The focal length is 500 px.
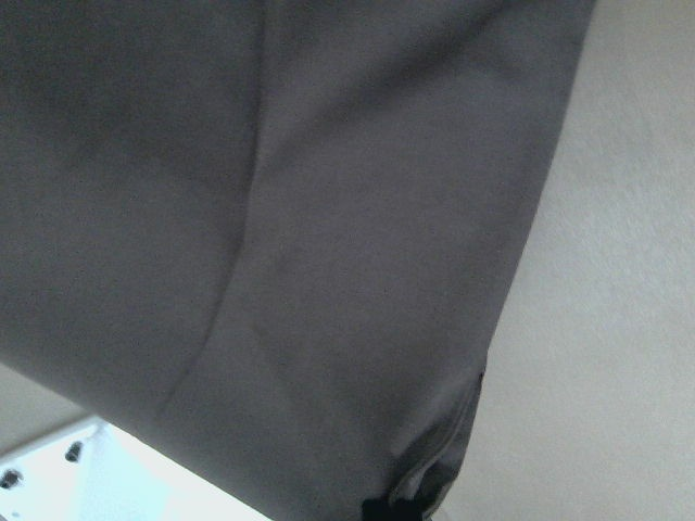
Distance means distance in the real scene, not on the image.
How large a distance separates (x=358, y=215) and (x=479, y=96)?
0.075 meters

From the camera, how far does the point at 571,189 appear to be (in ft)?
0.766

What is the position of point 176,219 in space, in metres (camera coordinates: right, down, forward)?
(-0.083, -0.019, 0.242)

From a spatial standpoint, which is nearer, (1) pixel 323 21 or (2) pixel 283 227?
(1) pixel 323 21

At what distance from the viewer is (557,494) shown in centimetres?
32.3

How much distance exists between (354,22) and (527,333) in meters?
0.179

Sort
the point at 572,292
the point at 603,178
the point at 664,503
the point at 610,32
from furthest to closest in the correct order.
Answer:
the point at 664,503
the point at 572,292
the point at 603,178
the point at 610,32

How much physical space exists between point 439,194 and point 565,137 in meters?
0.061

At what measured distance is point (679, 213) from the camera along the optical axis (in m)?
0.235

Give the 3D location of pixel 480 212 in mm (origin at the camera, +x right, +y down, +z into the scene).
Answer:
(62, -22, 235)

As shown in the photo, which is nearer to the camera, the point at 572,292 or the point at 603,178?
the point at 603,178

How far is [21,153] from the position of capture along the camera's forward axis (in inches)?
9.08

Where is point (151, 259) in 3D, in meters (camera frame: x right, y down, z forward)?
(-0.095, 0.001, 0.242)

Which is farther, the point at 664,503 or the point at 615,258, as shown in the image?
the point at 664,503

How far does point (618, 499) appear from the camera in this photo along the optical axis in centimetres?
32.0

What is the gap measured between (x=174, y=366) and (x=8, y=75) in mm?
149

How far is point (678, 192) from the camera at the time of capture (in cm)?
23.0

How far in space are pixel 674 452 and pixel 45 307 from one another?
35.6 cm

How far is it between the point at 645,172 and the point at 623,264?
47mm

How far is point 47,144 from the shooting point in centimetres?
23.1

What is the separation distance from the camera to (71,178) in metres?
0.236

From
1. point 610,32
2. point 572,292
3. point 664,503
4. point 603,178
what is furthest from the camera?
point 664,503

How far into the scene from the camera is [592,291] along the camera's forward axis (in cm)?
25.7
